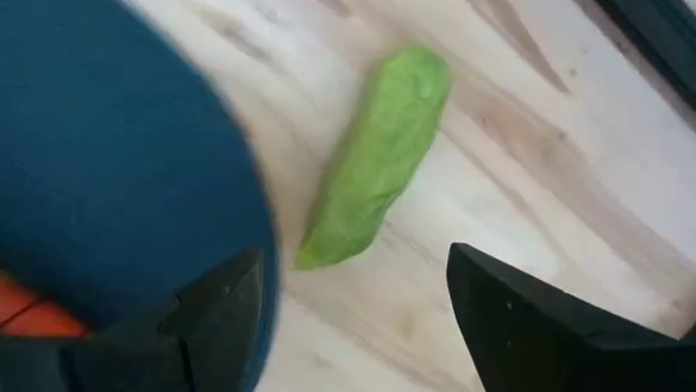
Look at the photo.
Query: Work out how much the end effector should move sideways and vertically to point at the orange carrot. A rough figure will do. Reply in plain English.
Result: Needs 170 millimeters to the left and 65 millimeters down to point at the orange carrot.
